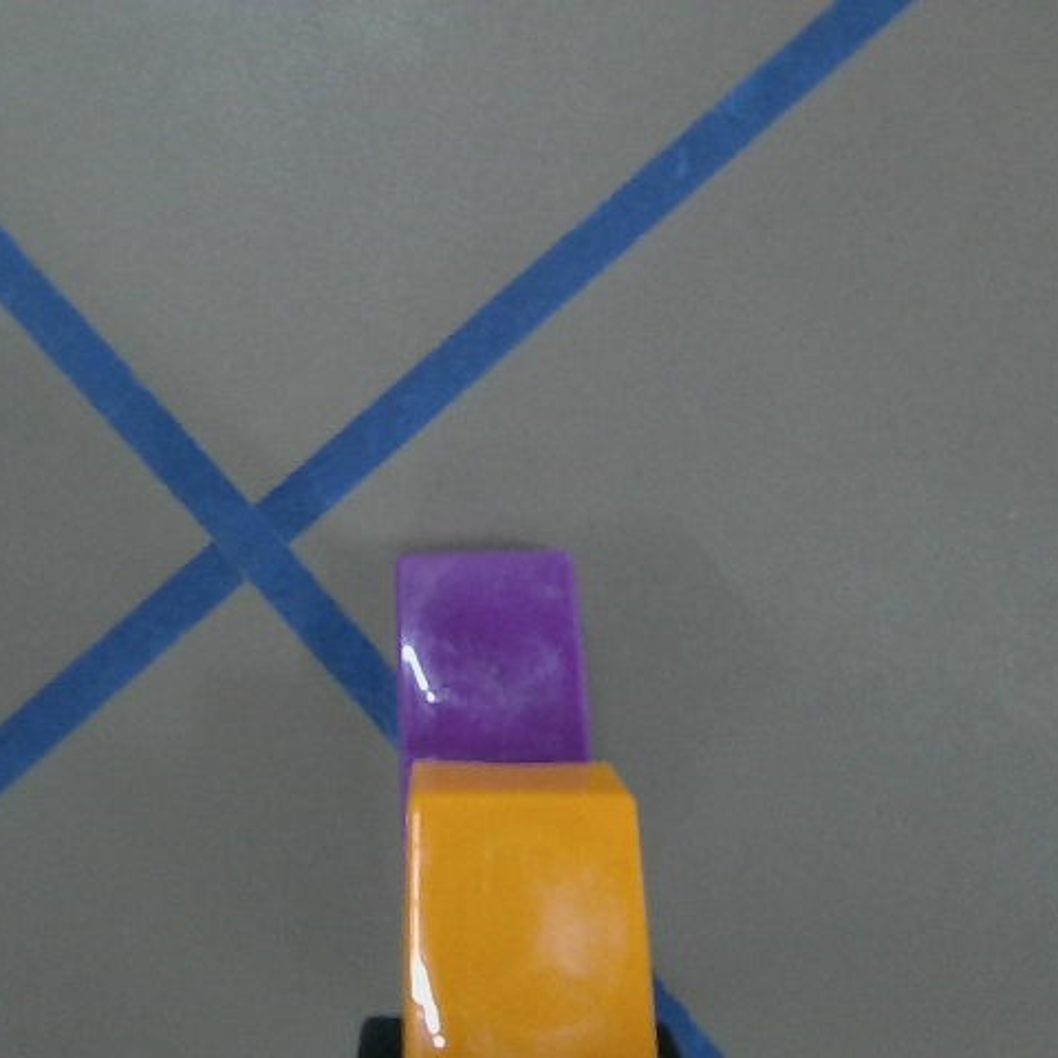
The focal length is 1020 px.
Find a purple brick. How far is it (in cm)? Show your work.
Position in the image: (488, 653)
Opposite edges: (400, 660), (583, 654)
Size in pixels = sqrt((583 - 400)**2 + (660 - 654)**2) = 183 px
True size ~ 3.1 cm
Distance = focal length * true size / size in pixels = 1020 * 3.1 / 183 = 17.3 cm
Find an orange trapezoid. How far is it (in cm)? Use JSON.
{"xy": [525, 904], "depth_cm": 13.5}
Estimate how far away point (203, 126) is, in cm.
19.3
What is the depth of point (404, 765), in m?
0.171
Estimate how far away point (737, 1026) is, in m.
0.195
